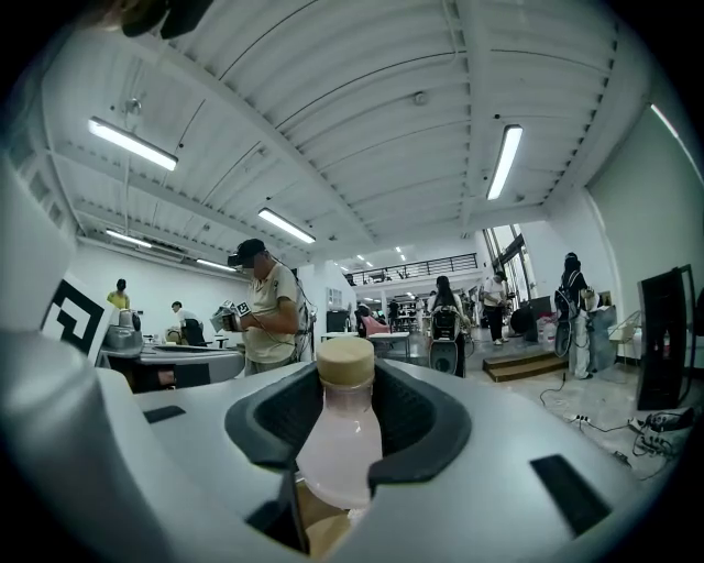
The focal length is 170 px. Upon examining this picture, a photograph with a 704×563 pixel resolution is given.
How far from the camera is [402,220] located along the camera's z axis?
297.7 centimetres

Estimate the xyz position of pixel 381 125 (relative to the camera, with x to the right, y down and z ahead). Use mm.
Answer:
(291, -1478, 1266)

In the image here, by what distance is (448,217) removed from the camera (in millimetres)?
2806

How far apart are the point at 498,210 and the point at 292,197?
372.9 centimetres

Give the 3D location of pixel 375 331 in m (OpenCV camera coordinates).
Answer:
(0.552, 1.203, 3.626)

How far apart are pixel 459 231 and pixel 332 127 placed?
2836 mm

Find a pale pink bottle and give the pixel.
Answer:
(340, 439)

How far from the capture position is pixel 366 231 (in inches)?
125.14

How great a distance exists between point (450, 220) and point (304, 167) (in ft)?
9.188

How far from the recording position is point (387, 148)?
153.4 cm

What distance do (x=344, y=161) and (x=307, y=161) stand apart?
1.409ft

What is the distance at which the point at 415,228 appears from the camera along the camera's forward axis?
10.620 feet

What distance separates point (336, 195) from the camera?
2193 mm

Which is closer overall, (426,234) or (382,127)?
(382,127)

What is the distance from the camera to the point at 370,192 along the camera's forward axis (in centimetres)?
225.9

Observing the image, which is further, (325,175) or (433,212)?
(433,212)

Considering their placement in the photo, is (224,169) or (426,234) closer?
(224,169)

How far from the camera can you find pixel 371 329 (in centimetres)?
369.3
